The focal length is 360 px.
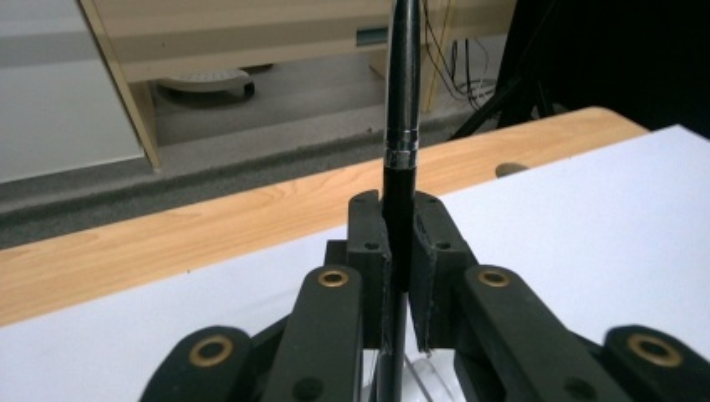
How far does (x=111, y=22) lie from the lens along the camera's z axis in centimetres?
100.0

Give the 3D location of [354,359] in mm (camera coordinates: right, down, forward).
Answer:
(0, 23, 52)

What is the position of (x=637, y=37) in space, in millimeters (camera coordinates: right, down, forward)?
(817, -474, 1047)

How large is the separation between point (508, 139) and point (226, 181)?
1061mm

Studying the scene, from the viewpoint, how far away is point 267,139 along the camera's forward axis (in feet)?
4.89

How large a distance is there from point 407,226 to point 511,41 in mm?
1444

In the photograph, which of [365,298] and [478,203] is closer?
[365,298]

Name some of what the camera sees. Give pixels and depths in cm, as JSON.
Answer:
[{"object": "black pen", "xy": [402, 108], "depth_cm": 8.6}]

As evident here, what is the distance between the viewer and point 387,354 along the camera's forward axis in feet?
0.33

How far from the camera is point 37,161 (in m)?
1.12

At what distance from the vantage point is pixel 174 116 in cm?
159.1

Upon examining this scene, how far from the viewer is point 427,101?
5.573 ft

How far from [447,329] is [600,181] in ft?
1.25

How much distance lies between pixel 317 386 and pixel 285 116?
1663 mm

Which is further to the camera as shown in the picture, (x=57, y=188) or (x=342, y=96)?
(x=342, y=96)

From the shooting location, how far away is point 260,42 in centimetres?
119.7

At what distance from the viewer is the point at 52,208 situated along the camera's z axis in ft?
3.81

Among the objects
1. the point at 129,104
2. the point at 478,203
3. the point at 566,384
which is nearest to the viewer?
the point at 566,384
